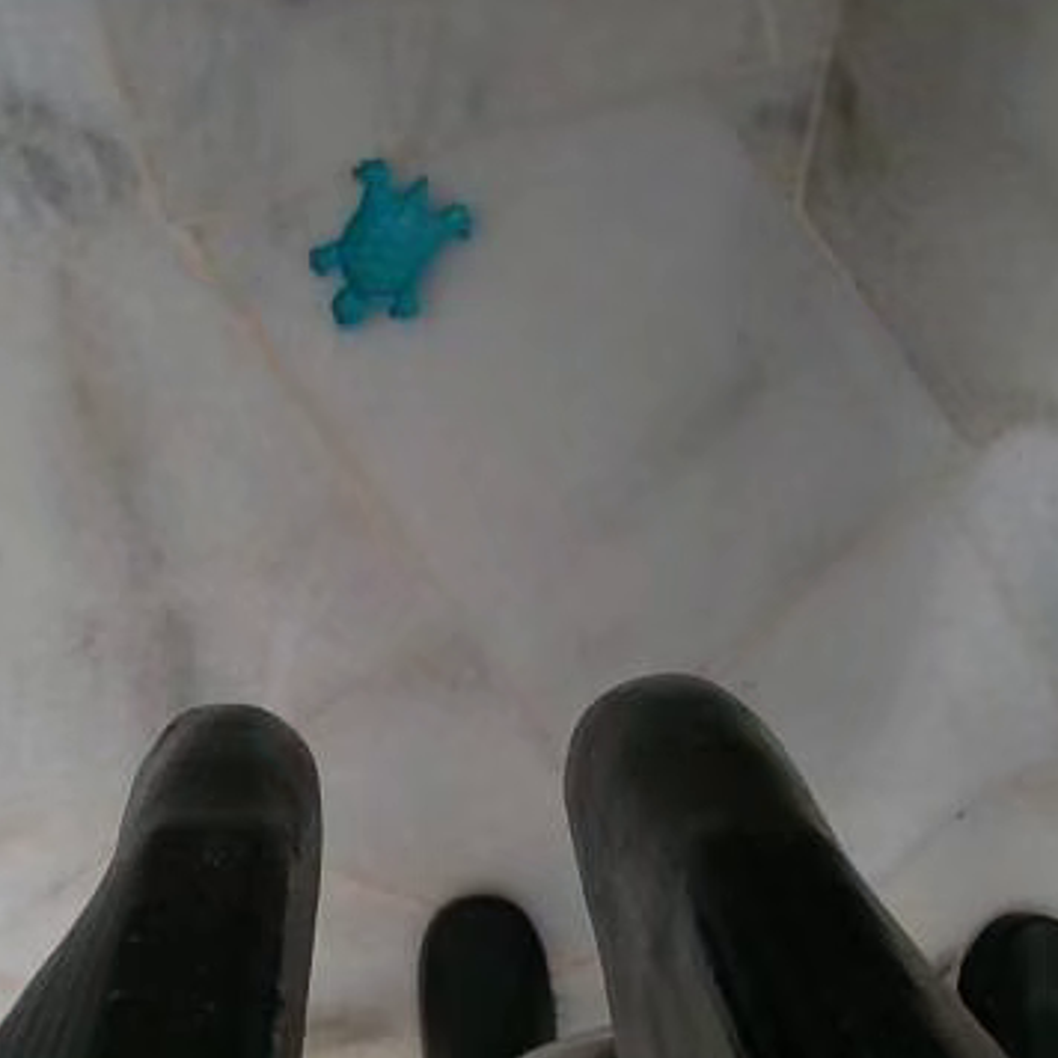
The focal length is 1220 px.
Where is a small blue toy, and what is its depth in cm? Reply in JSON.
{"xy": [393, 236], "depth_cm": 66.7}
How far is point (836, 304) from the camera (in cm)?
68.1
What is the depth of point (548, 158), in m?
0.686
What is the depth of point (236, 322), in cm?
68.1
